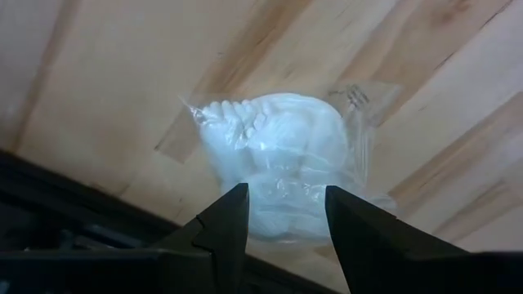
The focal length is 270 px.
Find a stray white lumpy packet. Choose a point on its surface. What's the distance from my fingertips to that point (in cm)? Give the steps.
Where the fingertips would meet: pixel (288, 195), depth: about 11.0 cm
Stray white lumpy packet: pixel (279, 146), depth: about 12.2 cm
Forward = object depth - fingertip depth = 12.2 - 11.0 = 1.2 cm
Right of the fingertips: about -0.3 cm
Down from the fingertips: about -2.0 cm
Total distance = sqrt(forward^2 + right^2 + down^2) = sqrt(1.2^2 + (-0.3)^2 + (-2.0)^2) = 2.4 cm
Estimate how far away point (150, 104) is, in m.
0.123
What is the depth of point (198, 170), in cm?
14.6
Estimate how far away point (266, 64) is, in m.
0.117
